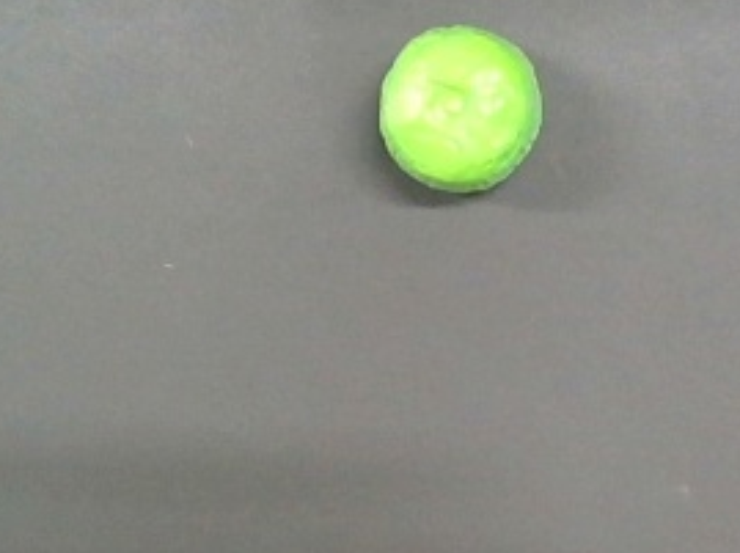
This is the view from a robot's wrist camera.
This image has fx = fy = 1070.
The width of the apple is three inches.
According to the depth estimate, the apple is eighteen inches from the camera.
